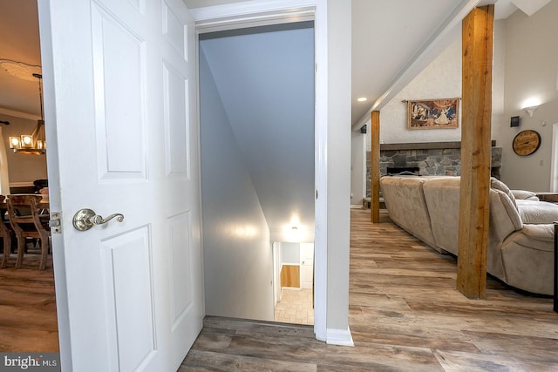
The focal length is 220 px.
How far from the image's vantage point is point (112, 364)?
0.80 m

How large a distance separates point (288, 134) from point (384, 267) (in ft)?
5.91

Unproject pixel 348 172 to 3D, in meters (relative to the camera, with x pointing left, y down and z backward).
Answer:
(-0.41, -0.08, -1.29)

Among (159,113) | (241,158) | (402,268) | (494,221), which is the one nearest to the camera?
(159,113)

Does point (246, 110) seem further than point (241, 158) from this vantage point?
No

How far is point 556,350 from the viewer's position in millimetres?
1260

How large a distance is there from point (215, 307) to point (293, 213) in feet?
7.00

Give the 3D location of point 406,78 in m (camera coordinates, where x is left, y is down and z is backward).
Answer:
(-1.74, -1.46, -3.02)

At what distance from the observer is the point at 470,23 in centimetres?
171

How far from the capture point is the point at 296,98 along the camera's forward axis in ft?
7.01

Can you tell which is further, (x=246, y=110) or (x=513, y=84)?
(x=513, y=84)

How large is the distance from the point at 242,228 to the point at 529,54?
26.8ft

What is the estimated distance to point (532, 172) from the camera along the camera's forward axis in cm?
541

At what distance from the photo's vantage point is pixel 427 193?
2.65m

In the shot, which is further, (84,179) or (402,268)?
(402,268)

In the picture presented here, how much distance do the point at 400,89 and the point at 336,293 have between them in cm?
333

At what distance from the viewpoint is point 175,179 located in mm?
1199

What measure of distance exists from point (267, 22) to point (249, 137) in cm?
128

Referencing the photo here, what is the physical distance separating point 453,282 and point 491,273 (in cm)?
32

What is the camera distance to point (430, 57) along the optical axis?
2486 mm

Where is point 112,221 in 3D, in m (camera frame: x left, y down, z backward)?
(0.61, 0.13, -0.81)

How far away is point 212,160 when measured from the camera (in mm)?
1984

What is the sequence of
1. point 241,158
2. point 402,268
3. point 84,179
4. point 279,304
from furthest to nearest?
point 279,304
point 241,158
point 402,268
point 84,179
